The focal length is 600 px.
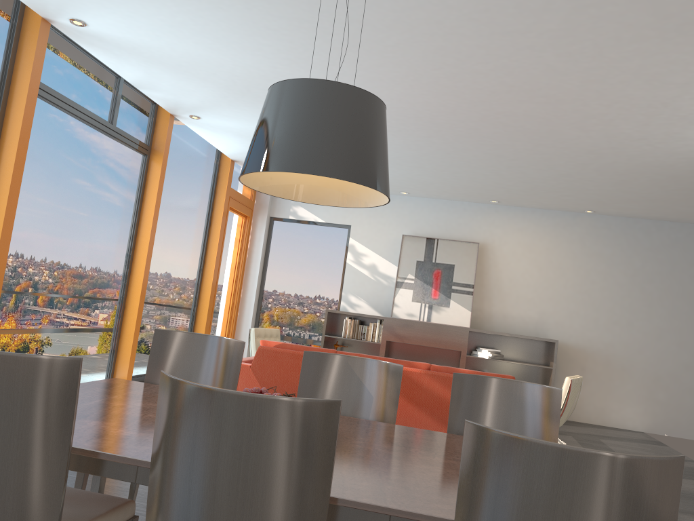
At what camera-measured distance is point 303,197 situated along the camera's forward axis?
2511 mm

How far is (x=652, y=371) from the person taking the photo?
8.86 meters

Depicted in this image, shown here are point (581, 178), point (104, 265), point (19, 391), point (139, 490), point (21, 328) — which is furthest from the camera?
point (581, 178)

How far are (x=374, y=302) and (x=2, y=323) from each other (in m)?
5.75

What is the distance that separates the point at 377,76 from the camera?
5.03 m

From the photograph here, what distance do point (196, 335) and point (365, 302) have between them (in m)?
6.74

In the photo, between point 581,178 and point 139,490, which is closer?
point 139,490

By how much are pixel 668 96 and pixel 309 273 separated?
20.8ft

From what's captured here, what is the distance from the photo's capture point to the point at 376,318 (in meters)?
9.48

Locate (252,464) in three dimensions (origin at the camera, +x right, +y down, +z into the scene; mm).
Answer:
(-214, 473, 1360)

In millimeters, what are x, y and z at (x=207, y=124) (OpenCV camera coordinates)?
(-1666, -1555, 7154)

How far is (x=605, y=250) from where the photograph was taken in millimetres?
9165

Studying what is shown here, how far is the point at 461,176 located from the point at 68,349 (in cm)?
514

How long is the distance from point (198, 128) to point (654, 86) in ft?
16.5

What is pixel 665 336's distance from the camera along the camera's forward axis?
29.1ft

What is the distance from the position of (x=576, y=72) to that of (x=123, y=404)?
12.7ft

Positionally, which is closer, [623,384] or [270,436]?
[270,436]

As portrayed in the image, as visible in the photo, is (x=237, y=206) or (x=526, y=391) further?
(x=237, y=206)

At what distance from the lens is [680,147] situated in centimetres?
577

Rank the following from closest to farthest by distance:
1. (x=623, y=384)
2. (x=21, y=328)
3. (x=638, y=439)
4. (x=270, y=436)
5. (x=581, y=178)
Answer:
(x=270, y=436)
(x=21, y=328)
(x=581, y=178)
(x=638, y=439)
(x=623, y=384)

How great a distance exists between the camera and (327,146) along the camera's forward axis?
1.99m

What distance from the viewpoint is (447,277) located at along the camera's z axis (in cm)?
928

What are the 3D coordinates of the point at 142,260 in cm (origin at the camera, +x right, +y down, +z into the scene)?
(-230, 6, 676)
